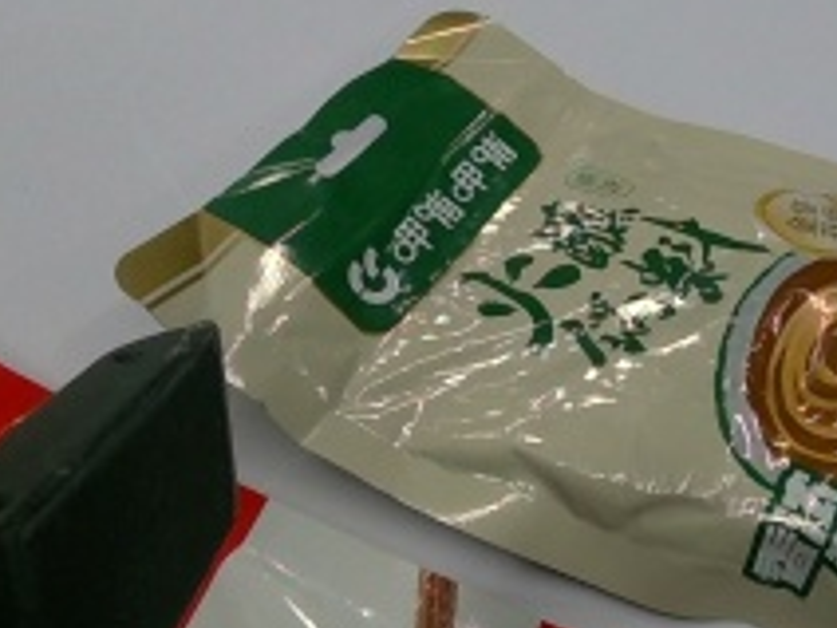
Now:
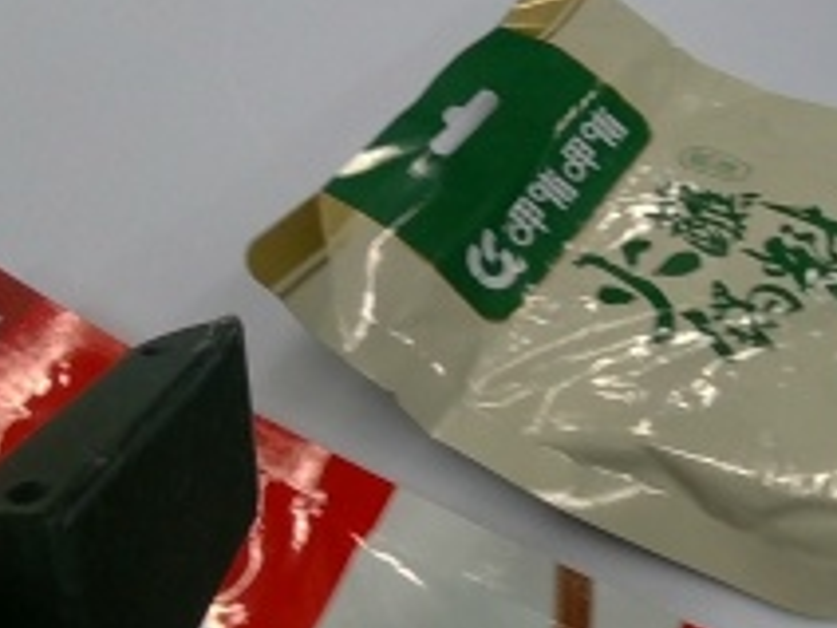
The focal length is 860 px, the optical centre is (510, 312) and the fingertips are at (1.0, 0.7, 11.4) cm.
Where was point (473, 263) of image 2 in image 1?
[354, 279]
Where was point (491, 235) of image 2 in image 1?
[374, 252]
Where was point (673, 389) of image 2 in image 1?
[546, 395]
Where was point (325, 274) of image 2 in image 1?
[199, 289]
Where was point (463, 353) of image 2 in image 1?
[339, 365]
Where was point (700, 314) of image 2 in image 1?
[578, 323]
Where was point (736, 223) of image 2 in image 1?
[616, 237]
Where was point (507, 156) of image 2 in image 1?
[393, 177]
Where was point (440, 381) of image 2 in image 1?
[313, 392]
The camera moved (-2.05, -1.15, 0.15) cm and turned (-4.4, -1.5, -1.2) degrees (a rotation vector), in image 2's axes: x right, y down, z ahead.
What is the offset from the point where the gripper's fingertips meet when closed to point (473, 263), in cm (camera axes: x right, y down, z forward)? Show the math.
Same point in image 1: (354, 279)
Lens distortion: small
With the camera's turn undone = (354, 279) rotated by (4.4, 1.5, 1.2) degrees = (378, 210)
Shift in x = 378 - 473 = -95 px
Pixels from centre = 378 - 510 = -132 px
Depth = (focal length · move right - pixels from centre · move ahead) / shift = (860 · (-2.05) - (-132) · 0.15) / (-95) = (-1763 - (-19.8)) / (-95) = -1743.2 / (-95) = 18.3 cm
Right of the camera = (x - centre x) · depth / focal length = (473 - 510) · 18.3 / 860 = -0.8 cm
Down from the camera = (y - centre y) · depth / focal length = (263 - 312) · 18.3 / 860 = -1.0 cm
Offset = (right, down, depth) - fingertips = (-0.8, -1.0, 18.3) - (1.0, 0.7, 11.4) = (-1.8, -1.7, 6.9) cm
Would closing now pinch that exact spot? no
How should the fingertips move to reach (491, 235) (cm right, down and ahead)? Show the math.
Same point in image 1: (374, 252)
Lens distortion: small
With the camera's turn undone = (374, 252) rotated by (4.4, 1.5, 1.2) degrees = (398, 183)
Shift in x = 398 - 491 = -93 px
Pixels from centre = 398 - 510 = -112 px
Depth = (focal length · move right - pixels from centre · move ahead) / shift = (860 · (-2.05) - (-112) · 0.15) / (-93) = (-1763 - (-16.8)) / (-93) = -1746.2 / (-93) = 18.8 cm
Right of the camera = (x - centre x) · depth / focal length = (491 - 510) · 18.8 / 860 = -0.4 cm
Down from the camera = (y - centre y) · depth / focal length = (235 - 312) · 18.8 / 860 = -1.7 cm
Offset = (right, down, depth) - fingertips = (-0.4, -1.7, 18.8) - (1.0, 0.7, 11.4) = (-1.4, -2.4, 7.4) cm
Would closing now pinch that exact spot? no
